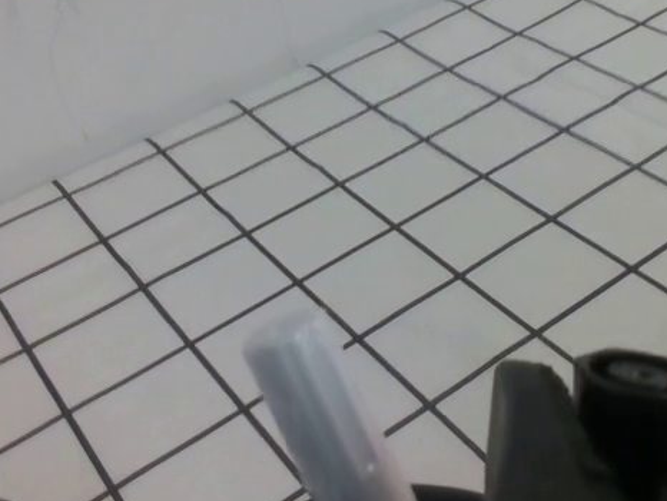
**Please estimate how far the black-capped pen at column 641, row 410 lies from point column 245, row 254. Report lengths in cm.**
25.8cm.

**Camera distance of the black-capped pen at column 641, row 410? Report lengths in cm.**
10.7cm.

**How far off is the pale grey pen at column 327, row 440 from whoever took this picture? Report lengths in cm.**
12.7cm.

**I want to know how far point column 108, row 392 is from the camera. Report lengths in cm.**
30.9cm.

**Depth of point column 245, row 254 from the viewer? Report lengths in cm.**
35.4cm.

